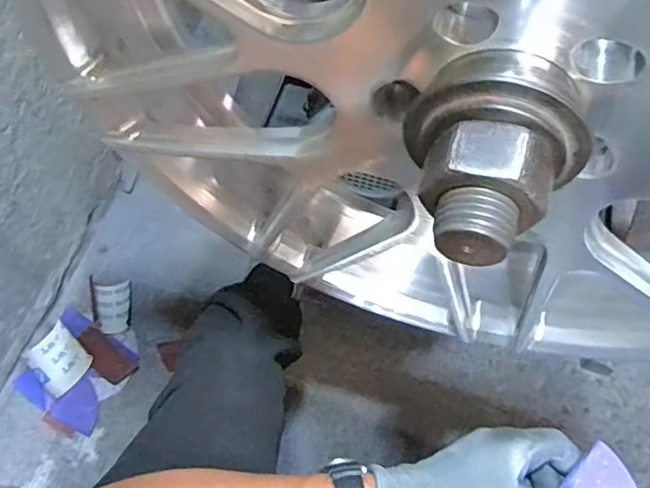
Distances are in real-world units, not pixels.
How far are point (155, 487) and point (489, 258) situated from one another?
0.910 ft

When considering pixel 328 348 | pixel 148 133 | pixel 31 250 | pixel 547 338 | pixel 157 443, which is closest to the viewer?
pixel 148 133

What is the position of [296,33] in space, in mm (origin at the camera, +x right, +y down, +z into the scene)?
(-14, -101, 266)

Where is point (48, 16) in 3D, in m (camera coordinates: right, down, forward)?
(-0.156, -0.128, 0.308)

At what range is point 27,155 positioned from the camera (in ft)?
2.42

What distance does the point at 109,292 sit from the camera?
912 millimetres

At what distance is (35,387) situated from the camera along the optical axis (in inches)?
32.36

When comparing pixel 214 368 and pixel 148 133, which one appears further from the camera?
pixel 214 368

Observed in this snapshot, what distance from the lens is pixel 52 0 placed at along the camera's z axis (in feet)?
0.99

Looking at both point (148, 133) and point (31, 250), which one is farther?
point (31, 250)

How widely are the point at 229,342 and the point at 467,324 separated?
20.9cm

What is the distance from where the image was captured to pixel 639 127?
0.28 metres

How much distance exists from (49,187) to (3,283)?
5.93 inches

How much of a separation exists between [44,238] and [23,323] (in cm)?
13.0

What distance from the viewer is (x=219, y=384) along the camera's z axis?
44.0 cm

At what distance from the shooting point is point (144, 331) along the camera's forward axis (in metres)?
0.90

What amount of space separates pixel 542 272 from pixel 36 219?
68.5 centimetres

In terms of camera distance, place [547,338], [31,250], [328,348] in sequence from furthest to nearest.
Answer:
[328,348]
[31,250]
[547,338]

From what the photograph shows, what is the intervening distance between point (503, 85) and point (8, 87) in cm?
63.1

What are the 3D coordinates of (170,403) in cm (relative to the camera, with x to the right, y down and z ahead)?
(-12.4, 12.8, 44.2)

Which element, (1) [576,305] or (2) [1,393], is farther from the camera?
(2) [1,393]

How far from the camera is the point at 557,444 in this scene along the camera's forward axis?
0.43m

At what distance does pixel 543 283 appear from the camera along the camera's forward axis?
0.47 m
